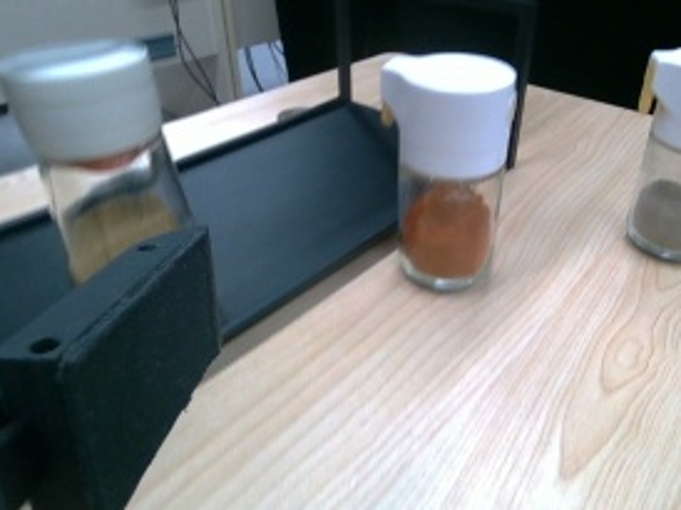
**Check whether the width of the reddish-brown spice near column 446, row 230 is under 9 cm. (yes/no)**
Yes.

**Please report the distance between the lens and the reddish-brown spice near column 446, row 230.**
30.8 cm.

